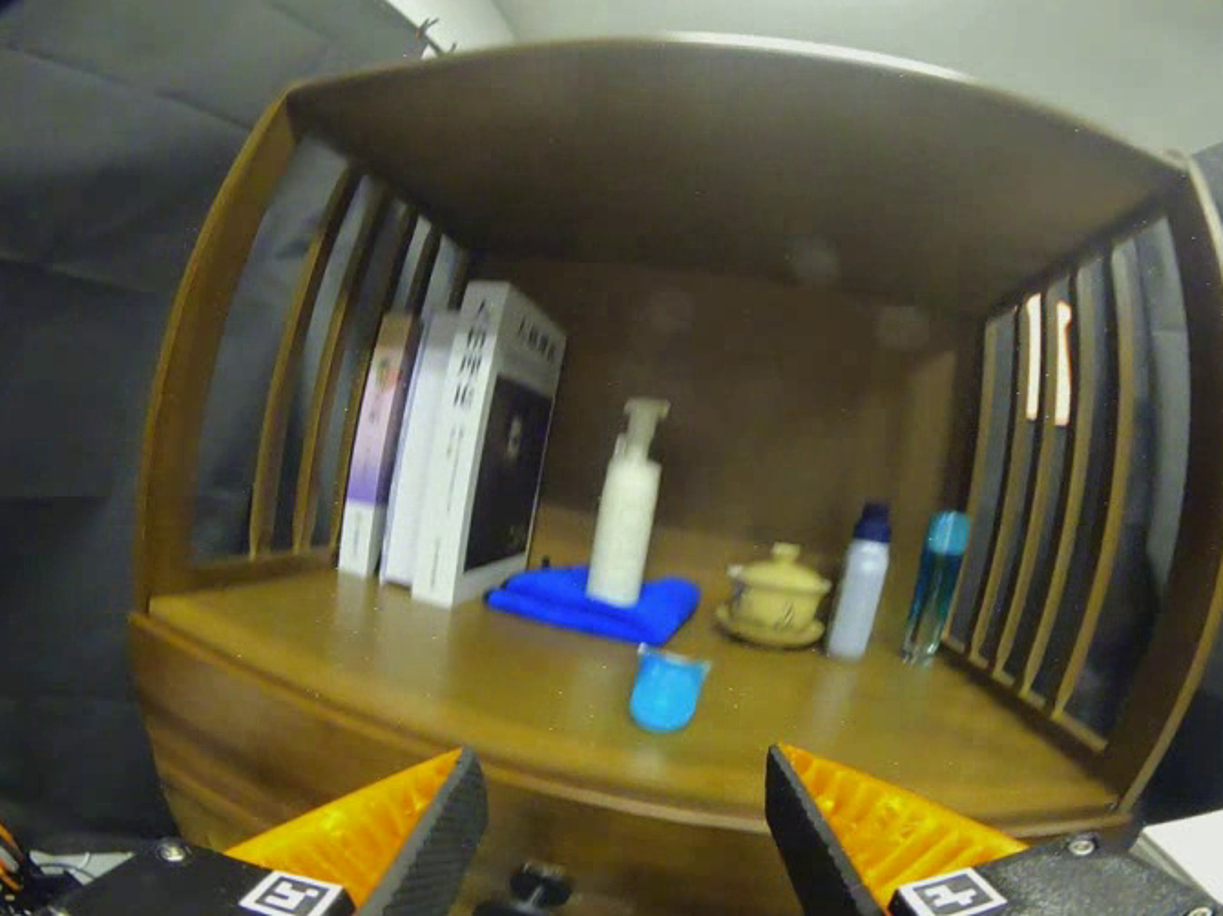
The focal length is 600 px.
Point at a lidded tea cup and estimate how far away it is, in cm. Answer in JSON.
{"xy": [778, 592], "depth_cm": 42.2}
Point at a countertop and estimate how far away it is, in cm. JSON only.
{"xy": [535, 701], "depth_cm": 27.7}
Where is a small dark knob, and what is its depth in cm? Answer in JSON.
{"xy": [532, 902], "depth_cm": 20.4}
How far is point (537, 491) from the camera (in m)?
0.548
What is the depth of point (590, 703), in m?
0.285
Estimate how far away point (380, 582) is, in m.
0.432
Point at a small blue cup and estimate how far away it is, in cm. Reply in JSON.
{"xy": [668, 687], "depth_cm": 26.6}
